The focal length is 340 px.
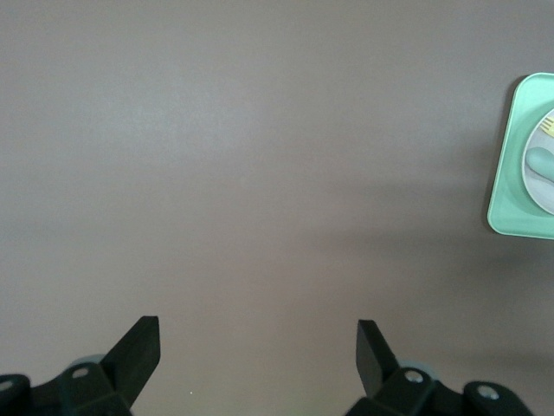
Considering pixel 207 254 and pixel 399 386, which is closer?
pixel 399 386

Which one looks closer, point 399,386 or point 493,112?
point 399,386

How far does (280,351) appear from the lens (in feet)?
2.10

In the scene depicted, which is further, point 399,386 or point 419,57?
point 419,57

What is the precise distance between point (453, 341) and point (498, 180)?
1.001 feet

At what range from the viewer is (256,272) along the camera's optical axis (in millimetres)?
612

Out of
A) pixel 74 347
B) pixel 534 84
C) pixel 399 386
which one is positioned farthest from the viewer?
pixel 74 347

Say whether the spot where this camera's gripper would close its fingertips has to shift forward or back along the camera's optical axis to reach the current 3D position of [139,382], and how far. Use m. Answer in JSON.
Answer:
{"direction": "back", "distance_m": 0.033}

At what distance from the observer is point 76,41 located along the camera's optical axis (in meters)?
0.55

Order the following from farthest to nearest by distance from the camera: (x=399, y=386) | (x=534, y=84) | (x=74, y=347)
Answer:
(x=74, y=347), (x=534, y=84), (x=399, y=386)

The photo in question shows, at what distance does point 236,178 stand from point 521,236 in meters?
0.51

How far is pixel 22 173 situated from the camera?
1.937 feet

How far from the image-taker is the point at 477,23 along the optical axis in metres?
0.53

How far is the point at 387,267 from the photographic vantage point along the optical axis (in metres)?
0.60

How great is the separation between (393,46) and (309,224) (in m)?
0.32

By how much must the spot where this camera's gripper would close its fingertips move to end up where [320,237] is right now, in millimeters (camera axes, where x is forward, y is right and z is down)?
(433, 83, -17)

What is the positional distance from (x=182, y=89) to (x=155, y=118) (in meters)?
0.07

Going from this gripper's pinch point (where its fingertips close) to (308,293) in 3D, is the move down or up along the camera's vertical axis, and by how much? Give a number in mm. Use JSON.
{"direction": "down", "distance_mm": 88}

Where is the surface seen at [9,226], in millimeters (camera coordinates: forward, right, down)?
(609, -494, 27)

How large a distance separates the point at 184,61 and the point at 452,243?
55.5 cm

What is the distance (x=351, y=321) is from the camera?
623mm

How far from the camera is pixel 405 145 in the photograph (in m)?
0.56

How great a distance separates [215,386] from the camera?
657 mm

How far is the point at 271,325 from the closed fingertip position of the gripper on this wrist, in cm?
48.9

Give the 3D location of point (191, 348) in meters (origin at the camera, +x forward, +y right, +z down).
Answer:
(0.643, -0.170, 0.264)

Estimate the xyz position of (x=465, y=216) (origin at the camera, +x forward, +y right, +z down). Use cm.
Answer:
(58.4, 32.5, 0.8)

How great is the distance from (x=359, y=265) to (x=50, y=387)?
21.51 inches
